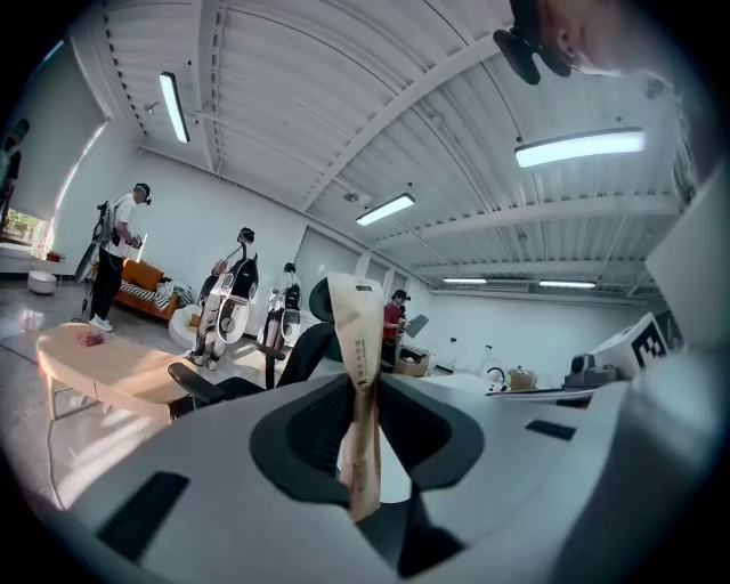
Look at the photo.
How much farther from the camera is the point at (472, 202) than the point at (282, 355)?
1.04 m
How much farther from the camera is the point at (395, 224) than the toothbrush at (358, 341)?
3.07 m
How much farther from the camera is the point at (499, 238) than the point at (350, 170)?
0.40 m
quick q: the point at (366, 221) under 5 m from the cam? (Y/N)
Y
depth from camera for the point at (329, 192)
2.69 m
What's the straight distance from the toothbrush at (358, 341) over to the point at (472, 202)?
2.72 m
